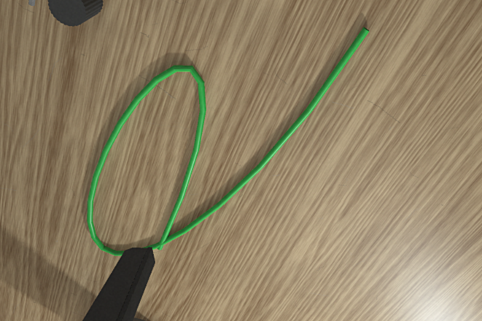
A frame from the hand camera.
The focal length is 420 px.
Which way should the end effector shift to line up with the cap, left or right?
left
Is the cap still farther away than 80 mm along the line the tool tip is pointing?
yes
